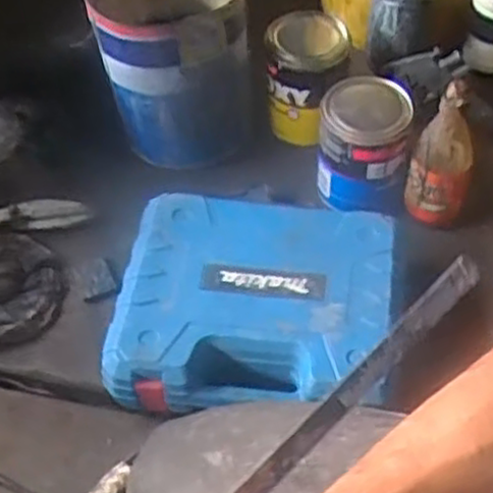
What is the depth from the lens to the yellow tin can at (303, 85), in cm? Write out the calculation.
Edges: (308, 10), (308, 147)
True size parallel to the image plane ≈ 17.0 cm
Apparent size = 147 - 10 = 137 px
Focal length ≈ 760 px
Distance = focal length · true size / apparent size = 760 · 17.0 / 137 = 94.3 cm
